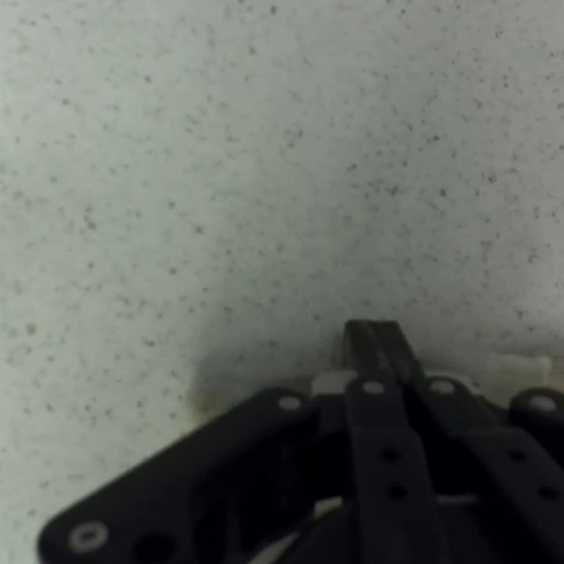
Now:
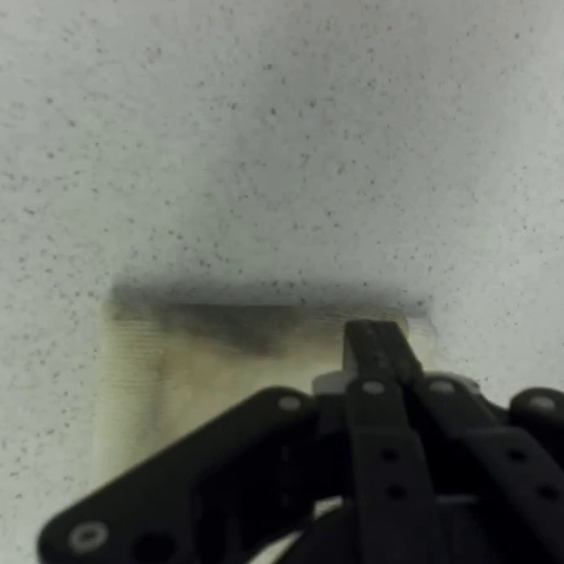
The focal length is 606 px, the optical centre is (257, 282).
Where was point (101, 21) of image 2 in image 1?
[230, 101]
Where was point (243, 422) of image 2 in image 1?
on the gripper
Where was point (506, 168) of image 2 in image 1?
out of view
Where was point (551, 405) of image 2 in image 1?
on the gripper
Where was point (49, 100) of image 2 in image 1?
[169, 203]
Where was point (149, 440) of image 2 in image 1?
out of view
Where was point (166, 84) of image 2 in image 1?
[310, 170]
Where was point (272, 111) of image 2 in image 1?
[441, 191]
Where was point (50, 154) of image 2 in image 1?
[173, 270]
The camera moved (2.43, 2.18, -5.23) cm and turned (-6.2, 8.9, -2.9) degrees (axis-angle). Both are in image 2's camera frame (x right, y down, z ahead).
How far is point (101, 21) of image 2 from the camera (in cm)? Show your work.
Match in image 1: (230, 101)
Lens distortion: small
With the camera's turn undone = (230, 101) rotated by (6.2, -8.9, 2.9) degrees = (143, 19)
Parallax in x = 143 - 101 = 42 px
Pixels from centre = 143 - 257 = -114 px
Depth = (focal length · move right - pixels from centre · move ahead) / parallax = (606 · 2.43 - (-114) · (-5.23)) / 42 = (1472.58 - 596.22) / 42 = 876.36 / 42 = 20.9 cm
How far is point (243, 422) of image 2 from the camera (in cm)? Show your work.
Match in image 1: it moves with the camera, so can't triangulate
Depth by eye ≈ 11.4 cm
